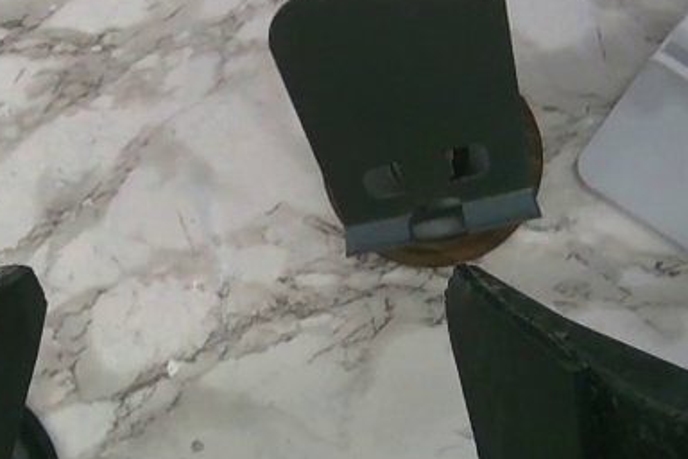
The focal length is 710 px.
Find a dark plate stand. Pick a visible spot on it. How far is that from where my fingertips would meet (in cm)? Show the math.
Where the fingertips would meet: at (239, 285), depth ~ 14.9 cm
Dark plate stand: at (396, 90), depth ~ 21.5 cm
Ahead = object depth - fingertip depth = 21.5 - 14.9 = 6.6 cm
Right of the fingertips ~ 4.5 cm
Down from the fingertips ~ -5.1 cm
Distance = sqrt(ahead**2 + right**2 + down**2) = sqrt(6.6**2 + 4.5**2 + (-5.1)**2) = 9.5 cm
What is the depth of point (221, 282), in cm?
32.8
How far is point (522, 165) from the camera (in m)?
0.234
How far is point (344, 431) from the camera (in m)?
0.306
